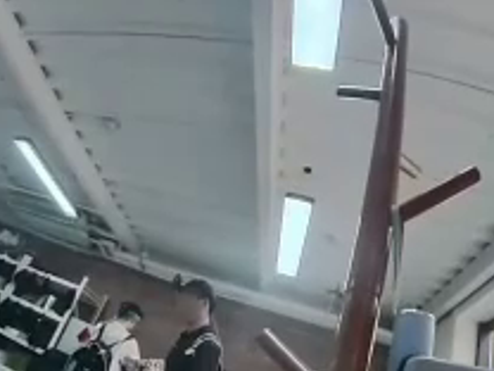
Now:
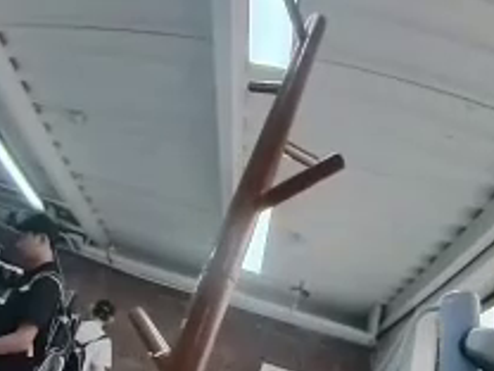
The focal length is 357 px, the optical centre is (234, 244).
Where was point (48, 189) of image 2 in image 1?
[81, 196]
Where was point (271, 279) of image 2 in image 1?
[306, 282]
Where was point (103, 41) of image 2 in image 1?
[137, 47]
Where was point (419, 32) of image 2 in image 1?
[460, 30]
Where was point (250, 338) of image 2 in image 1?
[284, 342]
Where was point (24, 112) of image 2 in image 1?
[56, 120]
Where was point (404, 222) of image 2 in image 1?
[443, 222]
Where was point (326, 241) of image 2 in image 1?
hidden
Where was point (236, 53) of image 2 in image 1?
[276, 56]
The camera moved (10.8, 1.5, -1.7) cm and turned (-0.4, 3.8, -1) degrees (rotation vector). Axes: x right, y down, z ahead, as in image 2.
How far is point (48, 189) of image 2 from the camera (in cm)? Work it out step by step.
In image 1: (81, 196)
Lens distortion: too large to triangulate
Depth ≈ 400.6 cm
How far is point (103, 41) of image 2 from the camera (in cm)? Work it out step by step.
In image 1: (137, 47)
Lens distortion: too large to triangulate
Depth ≈ 213.3 cm
